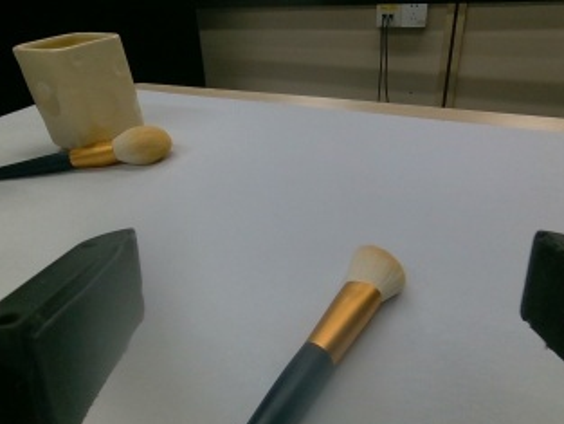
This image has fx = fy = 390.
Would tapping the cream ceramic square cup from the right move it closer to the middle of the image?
No.
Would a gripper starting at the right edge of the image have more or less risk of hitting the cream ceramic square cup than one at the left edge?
Less.
